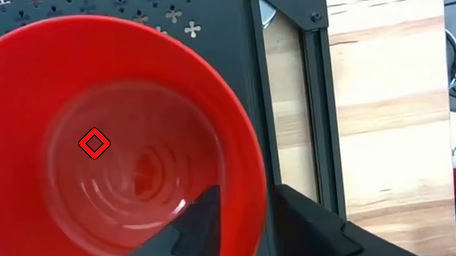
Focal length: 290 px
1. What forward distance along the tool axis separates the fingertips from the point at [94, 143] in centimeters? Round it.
4 cm
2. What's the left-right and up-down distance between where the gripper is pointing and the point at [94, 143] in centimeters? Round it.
Left 8 cm, then up 1 cm
